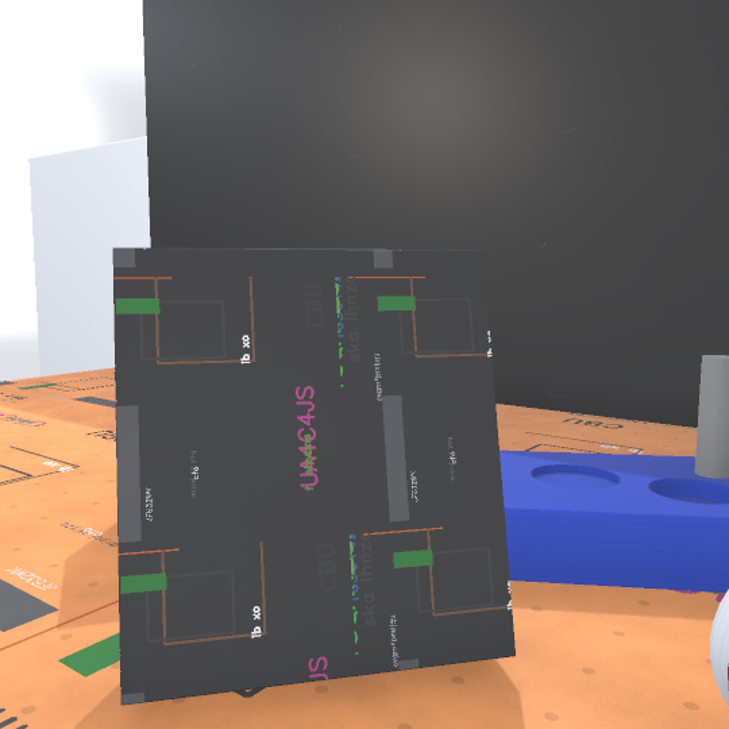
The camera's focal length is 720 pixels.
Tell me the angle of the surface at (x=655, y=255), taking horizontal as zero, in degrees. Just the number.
90

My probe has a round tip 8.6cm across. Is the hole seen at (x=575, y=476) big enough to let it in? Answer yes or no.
No

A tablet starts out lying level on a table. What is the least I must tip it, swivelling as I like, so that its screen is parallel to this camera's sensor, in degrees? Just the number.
83

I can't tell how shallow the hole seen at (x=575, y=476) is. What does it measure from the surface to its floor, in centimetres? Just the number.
0.5

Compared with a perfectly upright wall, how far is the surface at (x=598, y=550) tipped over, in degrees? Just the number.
0

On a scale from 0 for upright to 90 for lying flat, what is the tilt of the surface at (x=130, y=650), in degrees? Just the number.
14

